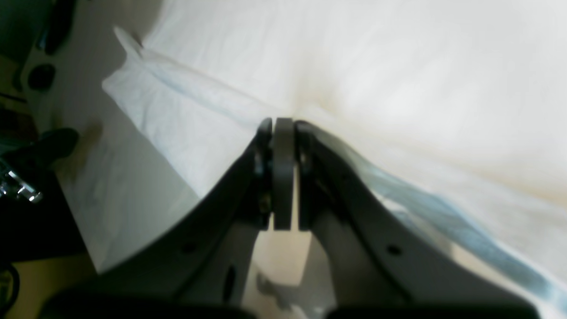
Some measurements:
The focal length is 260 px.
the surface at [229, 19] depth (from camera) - 32.4 centimeters
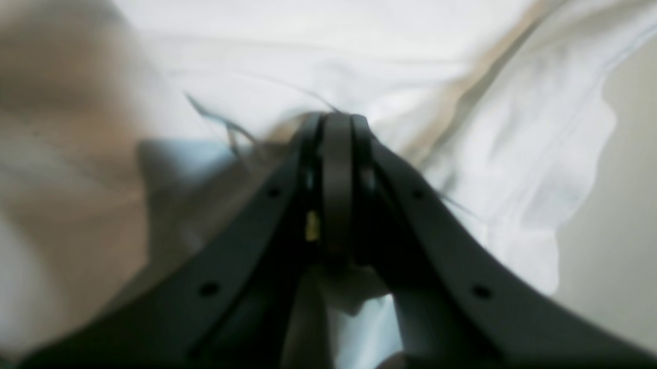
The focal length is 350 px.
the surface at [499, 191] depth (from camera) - 13.2 centimeters
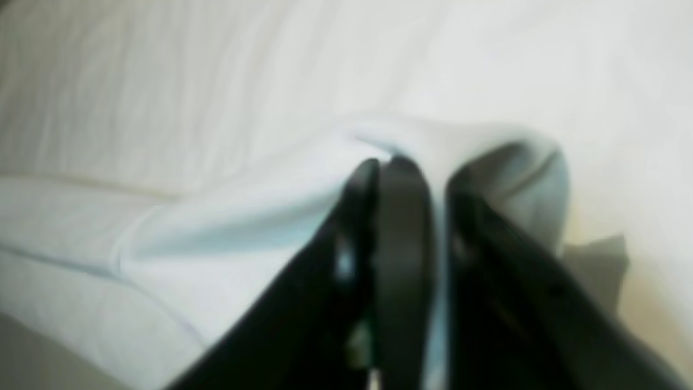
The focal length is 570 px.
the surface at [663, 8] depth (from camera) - 17.2 centimeters
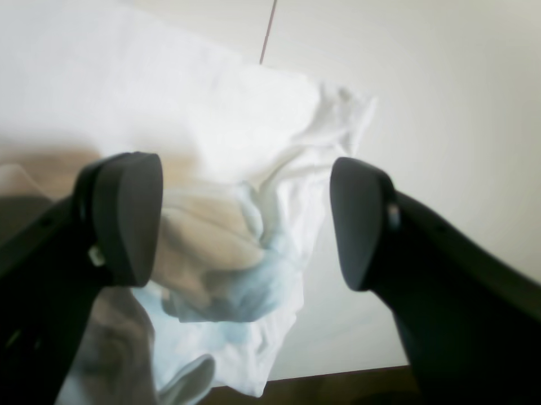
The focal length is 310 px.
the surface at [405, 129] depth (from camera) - 26.3 centimeters
